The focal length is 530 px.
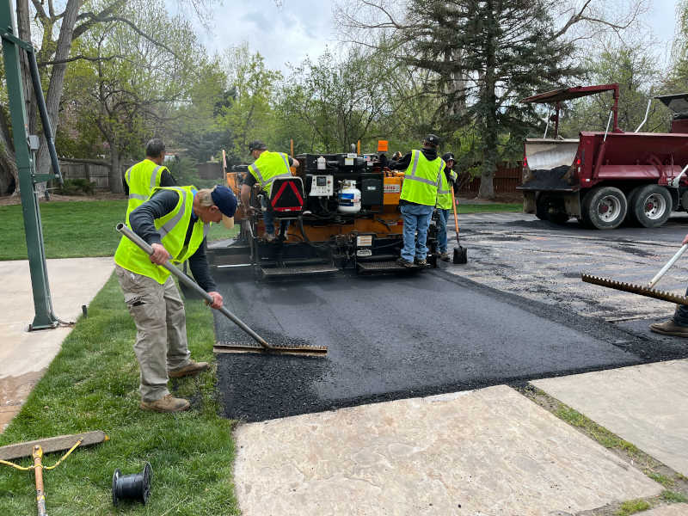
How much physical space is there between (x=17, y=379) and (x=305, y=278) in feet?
12.6

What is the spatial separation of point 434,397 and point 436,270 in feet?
14.1

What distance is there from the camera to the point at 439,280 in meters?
6.91

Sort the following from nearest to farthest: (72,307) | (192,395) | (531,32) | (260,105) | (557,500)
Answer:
(557,500)
(192,395)
(72,307)
(531,32)
(260,105)

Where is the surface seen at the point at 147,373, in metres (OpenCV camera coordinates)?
(-1.20, 0.71, 3.22)

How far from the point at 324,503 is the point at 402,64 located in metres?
19.4

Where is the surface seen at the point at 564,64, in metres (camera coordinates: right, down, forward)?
(8.02, -7.05, 19.19)

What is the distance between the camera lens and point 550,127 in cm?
1938

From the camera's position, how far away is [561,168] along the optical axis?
11.6m

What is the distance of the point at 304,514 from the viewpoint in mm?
2287

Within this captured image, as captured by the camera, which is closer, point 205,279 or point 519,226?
point 205,279

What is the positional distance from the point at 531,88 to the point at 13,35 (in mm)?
17752

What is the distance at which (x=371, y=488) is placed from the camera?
246 centimetres

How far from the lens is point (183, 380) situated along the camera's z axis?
370 cm

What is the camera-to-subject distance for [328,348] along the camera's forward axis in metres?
4.34

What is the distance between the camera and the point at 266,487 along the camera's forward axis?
8.14ft

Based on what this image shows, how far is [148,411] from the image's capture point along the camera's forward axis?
3.23 metres

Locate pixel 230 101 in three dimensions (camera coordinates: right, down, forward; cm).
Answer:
(-641, -883, 2970)

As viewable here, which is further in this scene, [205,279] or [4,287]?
[4,287]

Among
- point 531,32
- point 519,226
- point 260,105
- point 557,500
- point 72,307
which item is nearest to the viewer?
point 557,500

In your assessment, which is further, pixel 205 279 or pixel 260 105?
pixel 260 105

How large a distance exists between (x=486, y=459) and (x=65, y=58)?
1809cm

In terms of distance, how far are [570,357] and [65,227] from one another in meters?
12.0
